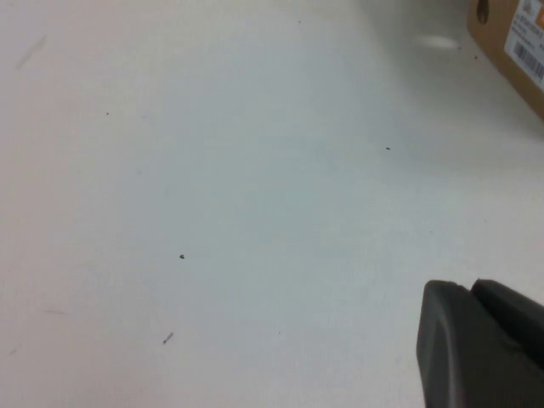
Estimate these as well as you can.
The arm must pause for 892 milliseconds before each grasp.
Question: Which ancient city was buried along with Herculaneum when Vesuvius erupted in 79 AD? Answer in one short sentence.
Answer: Pompeii was buried along with Herculaneum.

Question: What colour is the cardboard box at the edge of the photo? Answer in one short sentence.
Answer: The cardboard box is brown.

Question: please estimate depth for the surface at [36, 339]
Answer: 23.6 cm

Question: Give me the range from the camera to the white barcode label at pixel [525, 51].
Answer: 41.5 cm

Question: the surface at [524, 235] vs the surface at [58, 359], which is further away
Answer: the surface at [524, 235]

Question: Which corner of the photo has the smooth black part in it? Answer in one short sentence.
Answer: The black part is in the bottom right corner.

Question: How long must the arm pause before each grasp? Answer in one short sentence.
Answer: The arm must pause for 892 milliseconds.

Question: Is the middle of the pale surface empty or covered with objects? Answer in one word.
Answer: Empty

